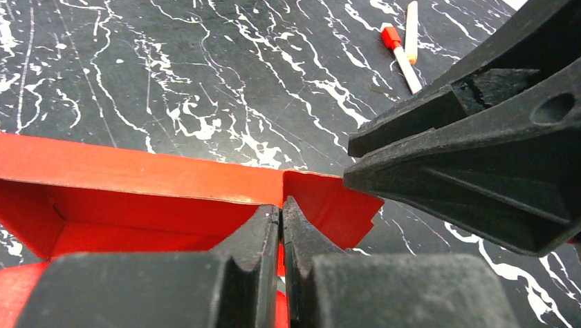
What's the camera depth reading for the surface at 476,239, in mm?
The surface at 476,239 is at a depth of 235 millimeters.
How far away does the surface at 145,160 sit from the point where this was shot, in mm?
The surface at 145,160 has a depth from the camera of 123 millimeters.
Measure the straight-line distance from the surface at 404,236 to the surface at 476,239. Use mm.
Going straight from the surface at 404,236 to the surface at 476,239 covers 63 millimeters.
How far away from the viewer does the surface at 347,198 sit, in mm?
Relative to the camera, the surface at 347,198 sits at a depth of 149 millimeters.
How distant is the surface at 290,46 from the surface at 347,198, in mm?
Measured point to point, the surface at 347,198 and the surface at 290,46 are 214 millimeters apart.
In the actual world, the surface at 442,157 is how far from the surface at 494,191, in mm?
The 3D distance between the surface at 442,157 and the surface at 494,191 comes to 22 millimeters.
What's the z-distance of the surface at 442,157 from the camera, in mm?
From where the picture was taken, the surface at 442,157 is about 102 millimeters away.
